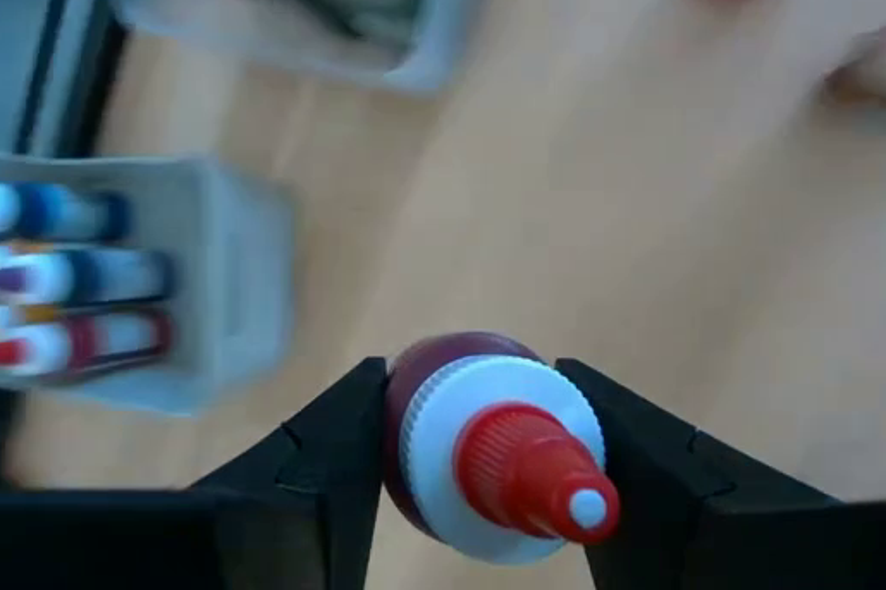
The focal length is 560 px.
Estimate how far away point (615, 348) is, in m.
0.29
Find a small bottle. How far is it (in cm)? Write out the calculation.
Location: (85, 343)
Edge pixels: (68, 318), (77, 373)
Apparent span = √((77 − 68)² + (373 − 318)²) = 56 px
True span ≈ 3.2 cm
Distance = focal length × true span / apparent span = 560 × 3.2 / 56 = 32.0 cm
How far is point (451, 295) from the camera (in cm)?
31.9
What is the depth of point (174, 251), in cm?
37.9
